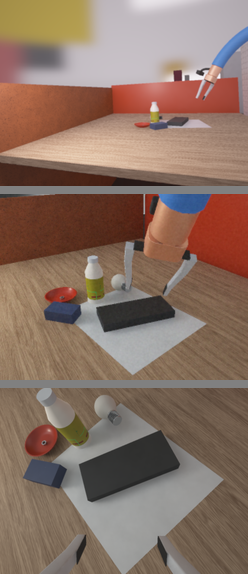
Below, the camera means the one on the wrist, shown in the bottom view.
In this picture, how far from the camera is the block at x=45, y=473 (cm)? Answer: 32.4 cm
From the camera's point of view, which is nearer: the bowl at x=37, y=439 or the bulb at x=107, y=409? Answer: the bulb
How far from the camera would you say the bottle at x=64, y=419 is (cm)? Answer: 26.8 cm
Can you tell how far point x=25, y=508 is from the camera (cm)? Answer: 34.0 cm
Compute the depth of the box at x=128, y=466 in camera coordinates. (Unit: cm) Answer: 29.6 cm
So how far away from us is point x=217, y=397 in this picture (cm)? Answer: 33.3 cm
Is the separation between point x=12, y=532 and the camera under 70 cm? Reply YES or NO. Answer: YES
